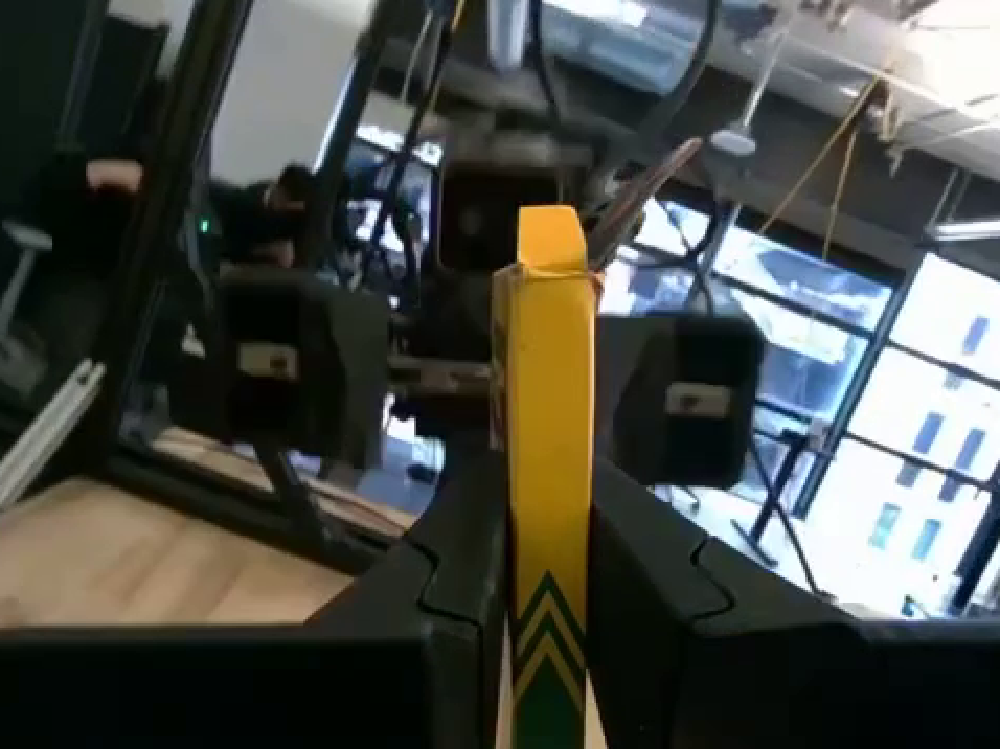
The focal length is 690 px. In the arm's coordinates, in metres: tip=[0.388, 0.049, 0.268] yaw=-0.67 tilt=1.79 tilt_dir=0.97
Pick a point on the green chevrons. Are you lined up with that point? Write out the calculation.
Green chevrons: at (549, 597)
Spot straight below the gripper: below the picture
Error right in the picture ~ -0.001 m
Error up in the picture ~ -0.026 m (as if seen from straight overhead; perspective puts the point's pixel above the landing spot)
Picture right, in the arm's axes = (cos(yaw), sin(yaw)) = (cos(-0.67), sin(-0.67)) = (0.784, -0.621)
Picture up, in the arm's axes = (-sin(yaw), cos(yaw)) = (0.621, 0.784)
Move = error right * picture right + error up * picture up = -0.001 * (0.784, -0.621) + (-0.026) * (0.621, 0.784) = (-0.017, -0.020) m
Target = tip + move = (0.388, 0.049) + (-0.017, -0.020) = (0.371, 0.029) m
Length of the move = sqrt((-0.017)**2 + (-0.020)**2) = 0.026 m
Lined up (within 0.02 m)? 0.026 >= 0.02, so no
